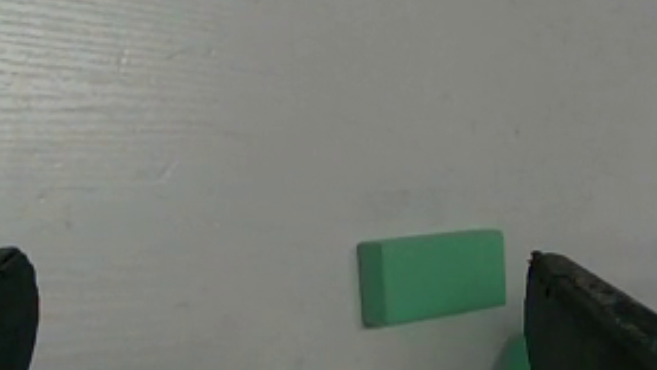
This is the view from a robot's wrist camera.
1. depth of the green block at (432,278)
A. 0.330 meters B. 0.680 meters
A
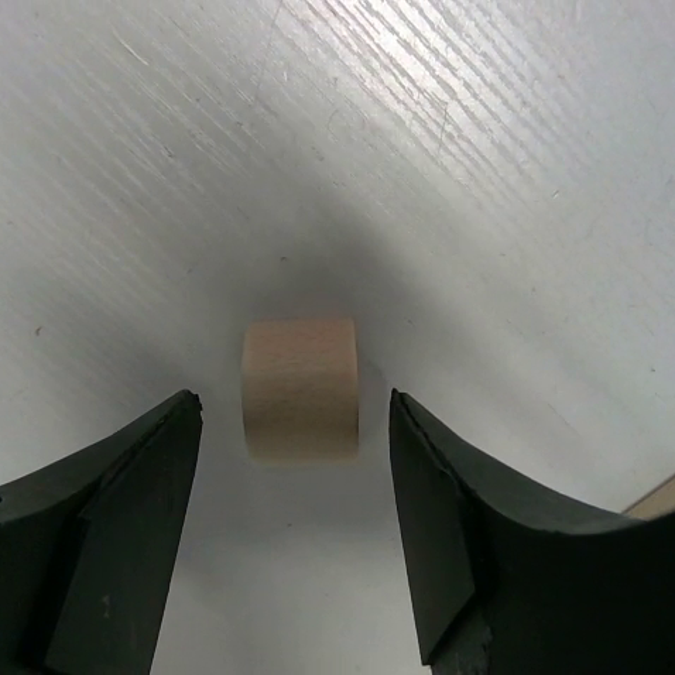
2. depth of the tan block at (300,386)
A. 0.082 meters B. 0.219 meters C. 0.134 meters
C
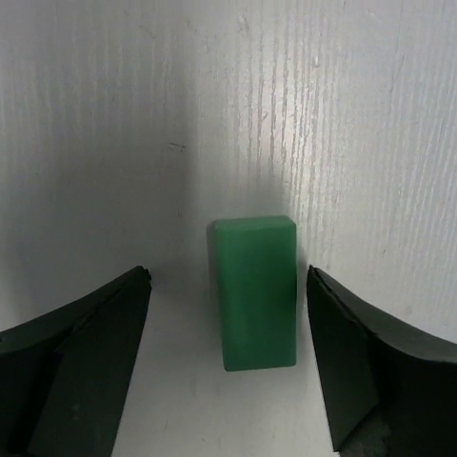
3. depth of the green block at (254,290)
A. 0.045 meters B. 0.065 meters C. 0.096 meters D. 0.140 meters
D
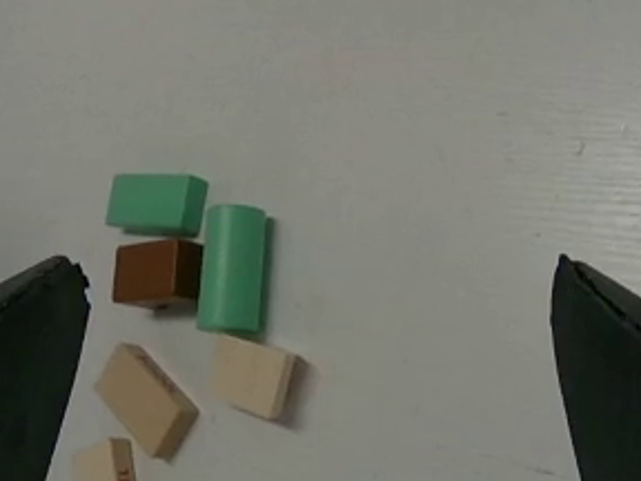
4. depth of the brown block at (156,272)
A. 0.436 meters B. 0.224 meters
A
